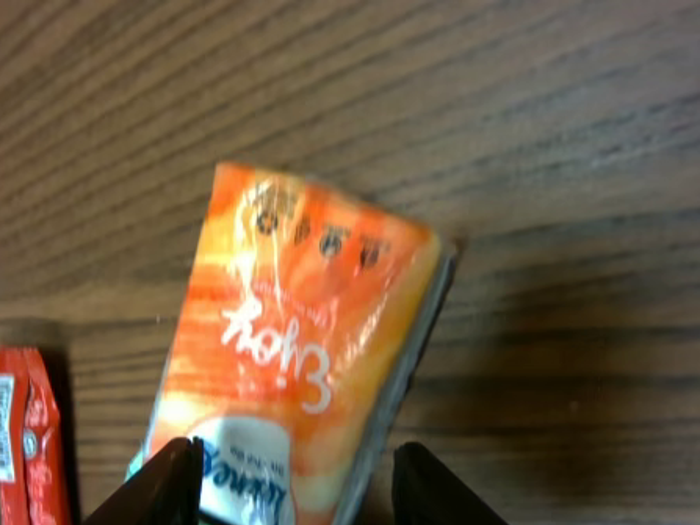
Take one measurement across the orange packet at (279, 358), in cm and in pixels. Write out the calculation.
Physical size: about 7.5 cm
Edge pixels: (214, 521), (344, 198)
Apparent size = sqrt((344 - 214)^2 + (521 - 198)^2) = 348 px
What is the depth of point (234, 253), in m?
0.108
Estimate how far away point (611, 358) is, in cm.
10.1
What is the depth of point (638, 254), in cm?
9.9
